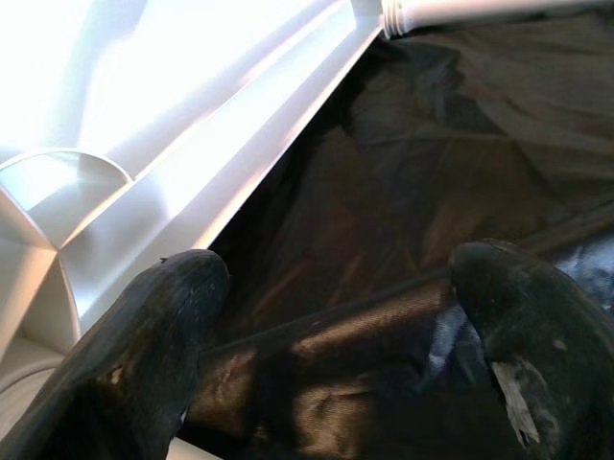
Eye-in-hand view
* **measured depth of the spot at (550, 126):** 222 millimeters.
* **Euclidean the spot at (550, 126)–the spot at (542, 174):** 52 millimeters.
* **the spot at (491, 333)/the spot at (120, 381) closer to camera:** The spot at (120, 381).
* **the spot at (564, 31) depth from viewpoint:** 311 millimeters.
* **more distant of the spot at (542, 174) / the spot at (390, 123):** The spot at (390, 123).
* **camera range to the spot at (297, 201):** 229 millimeters.
